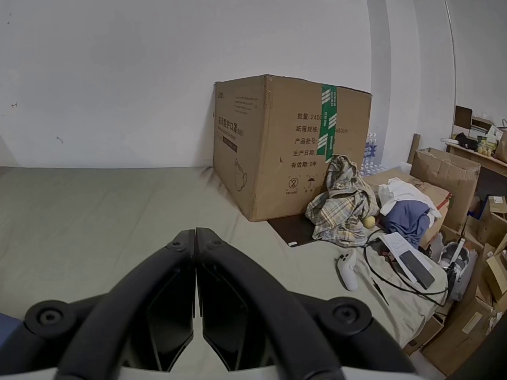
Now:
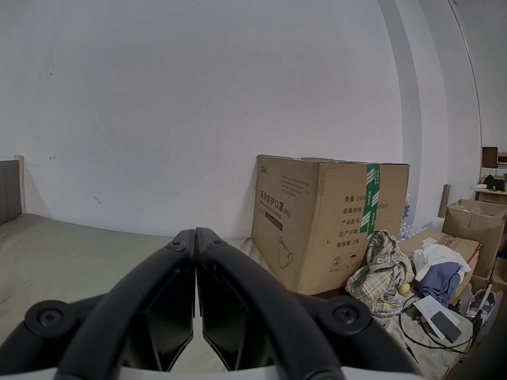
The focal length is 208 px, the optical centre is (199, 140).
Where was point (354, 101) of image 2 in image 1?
[319, 36]
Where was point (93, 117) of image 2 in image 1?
[50, 57]
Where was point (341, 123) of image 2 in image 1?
[304, 55]
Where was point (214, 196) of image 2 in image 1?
[173, 124]
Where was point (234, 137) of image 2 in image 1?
[190, 64]
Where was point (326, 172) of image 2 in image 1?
[274, 85]
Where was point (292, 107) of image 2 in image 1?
[252, 36]
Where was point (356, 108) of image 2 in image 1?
[321, 43]
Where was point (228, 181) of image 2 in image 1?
[186, 109]
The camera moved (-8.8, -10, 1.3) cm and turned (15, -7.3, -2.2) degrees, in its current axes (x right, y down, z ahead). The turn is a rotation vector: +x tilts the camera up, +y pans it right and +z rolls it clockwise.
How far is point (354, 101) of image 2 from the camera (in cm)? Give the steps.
In image 1: (319, 36)
Lens distortion: too large to triangulate
Depth by eye ~ 121.8 cm
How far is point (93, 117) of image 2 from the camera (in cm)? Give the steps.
In image 1: (50, 57)
Lens distortion: too large to triangulate
Depth by eye ~ 112.7 cm
